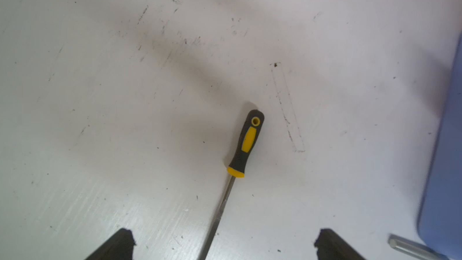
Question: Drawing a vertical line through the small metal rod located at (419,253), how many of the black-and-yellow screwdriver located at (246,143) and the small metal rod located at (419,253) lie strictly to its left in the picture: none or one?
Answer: one

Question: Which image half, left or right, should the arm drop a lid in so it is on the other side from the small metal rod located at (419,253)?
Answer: left

